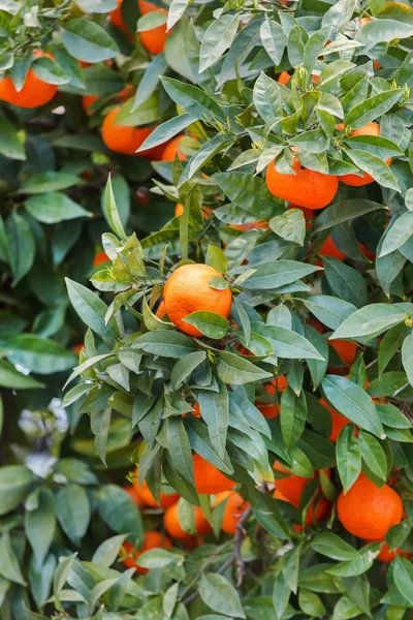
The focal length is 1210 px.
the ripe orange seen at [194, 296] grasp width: 0.07 meters
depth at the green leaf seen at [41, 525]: 1.42 meters
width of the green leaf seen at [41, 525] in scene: 0.04 meters
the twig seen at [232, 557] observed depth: 1.39 meters
